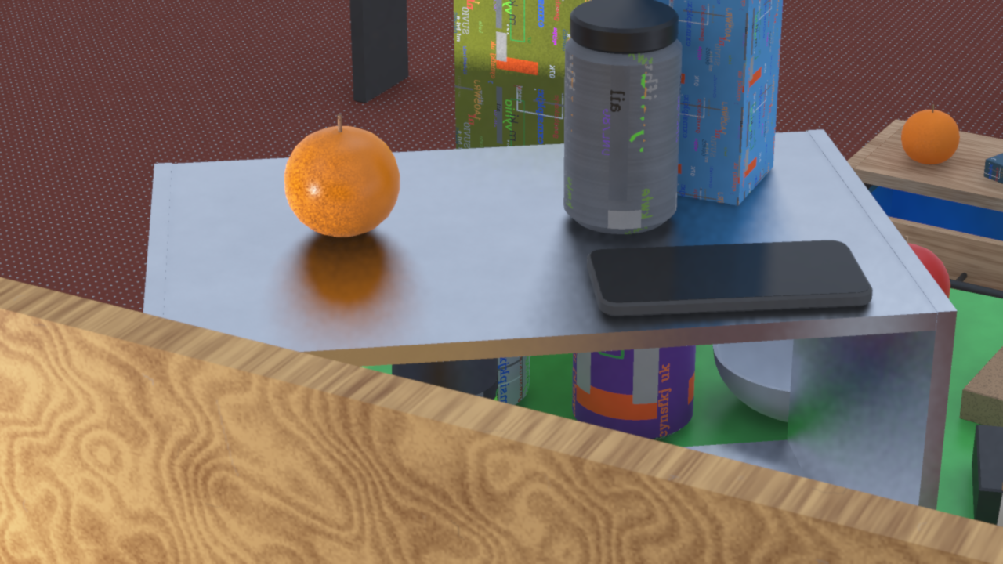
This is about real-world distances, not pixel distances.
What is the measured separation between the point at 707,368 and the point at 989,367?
209mm

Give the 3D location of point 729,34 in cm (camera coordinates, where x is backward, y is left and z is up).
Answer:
(-117.0, -13.2, 14.4)

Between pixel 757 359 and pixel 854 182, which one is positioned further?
pixel 757 359

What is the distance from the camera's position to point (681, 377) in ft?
4.685

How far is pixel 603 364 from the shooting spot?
1.416 m

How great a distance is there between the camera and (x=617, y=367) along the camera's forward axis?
4.632 feet

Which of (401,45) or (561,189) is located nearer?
(561,189)

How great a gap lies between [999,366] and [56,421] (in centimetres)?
93.1

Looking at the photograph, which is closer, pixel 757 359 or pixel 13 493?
pixel 13 493

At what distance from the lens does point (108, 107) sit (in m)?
4.554

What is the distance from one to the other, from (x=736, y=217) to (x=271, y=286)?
281mm

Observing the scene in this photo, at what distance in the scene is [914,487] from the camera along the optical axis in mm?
1140

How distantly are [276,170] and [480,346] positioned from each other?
26.7 centimetres

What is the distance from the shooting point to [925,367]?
1108 millimetres

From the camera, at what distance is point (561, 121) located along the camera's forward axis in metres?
1.513

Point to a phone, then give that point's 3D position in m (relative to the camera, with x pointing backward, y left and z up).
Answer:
(726,278), at (-1.103, -0.123, 0.002)

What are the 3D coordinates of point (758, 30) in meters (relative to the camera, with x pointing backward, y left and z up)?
(-1.185, -0.151, 0.148)

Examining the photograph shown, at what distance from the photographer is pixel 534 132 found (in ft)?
5.014
